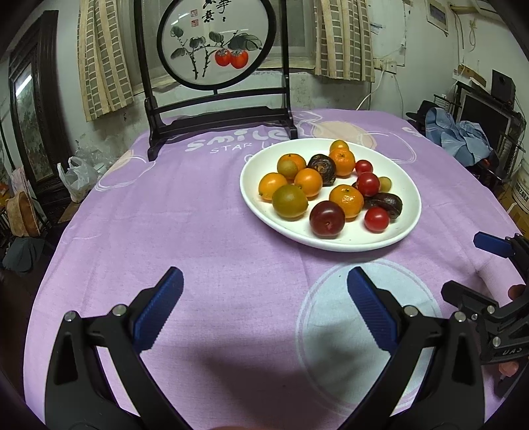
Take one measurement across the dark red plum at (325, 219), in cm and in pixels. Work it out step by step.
Physical size ≈ 3.7 cm
Opposite edges: (309, 219), (345, 219)
Size in pixels = 345 − 309 = 36 px
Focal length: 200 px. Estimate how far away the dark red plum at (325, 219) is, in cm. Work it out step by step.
Depth = focal length × physical size / size in pixels = 200 × 3.7 / 36 = 20.6 cm
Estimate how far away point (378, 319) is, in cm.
7.0
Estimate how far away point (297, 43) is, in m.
0.828
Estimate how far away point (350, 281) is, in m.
0.107
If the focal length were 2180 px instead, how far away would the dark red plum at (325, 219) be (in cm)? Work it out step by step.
Depth = focal length × physical size / size in pixels = 2180 × 3.7 / 36 = 224.1 cm
